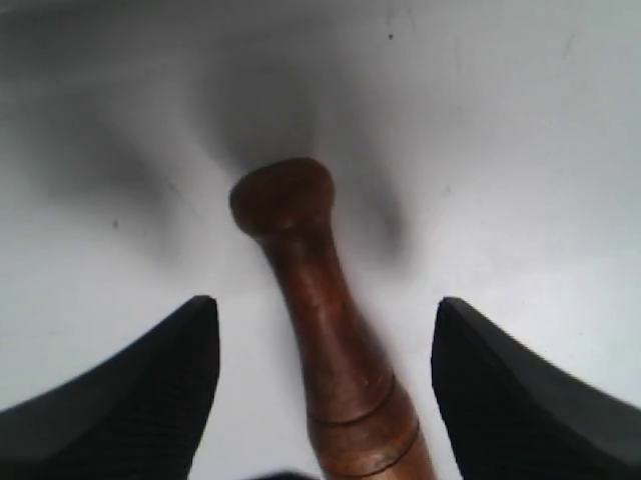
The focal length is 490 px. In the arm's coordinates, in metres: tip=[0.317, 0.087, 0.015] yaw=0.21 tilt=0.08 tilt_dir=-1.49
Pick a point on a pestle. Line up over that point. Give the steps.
Pestle: at (327, 340)
Spot straight below the gripper: (325, 348)
Offset right in the picture ≈ 0.000 m
Offset up in the picture ≈ 0.002 m
Picture right, in the arm's axes = (cos(yaw), sin(yaw)) = (cos(0.21), sin(0.21)) = (0.978, 0.208)
Picture up, in the arm's axes = (-sin(yaw), cos(yaw)) = (-0.208, 0.978)
Move = offset right × picture right + offset up × picture up = 0.000 × (0.978, 0.208) + 0.002 × (-0.208, 0.978) = (0.000, 0.002) m
Target = tip + move = (0.317, 0.087) + (0.000, 0.002) = (0.317, 0.089) m
Length of the move = √(0.000² + 0.002²) = 0.002 m
Lined up before the move (within 0.02 m)? 0.002 < 0.02, so yes
